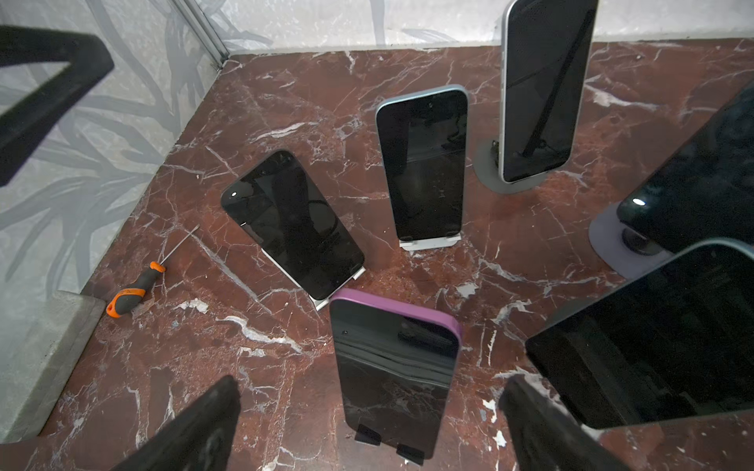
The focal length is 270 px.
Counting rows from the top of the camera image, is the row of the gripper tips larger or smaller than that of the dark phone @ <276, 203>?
larger
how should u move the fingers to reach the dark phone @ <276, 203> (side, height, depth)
left 8.2 cm; up 1.0 cm; forward 15.5 cm
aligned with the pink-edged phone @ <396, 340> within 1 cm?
nope
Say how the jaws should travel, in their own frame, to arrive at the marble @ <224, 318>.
left 18.4 cm; down 14.6 cm; forward 19.3 cm
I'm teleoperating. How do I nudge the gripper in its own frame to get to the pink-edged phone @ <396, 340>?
right 1.4 cm; down 2.4 cm; forward 4.4 cm
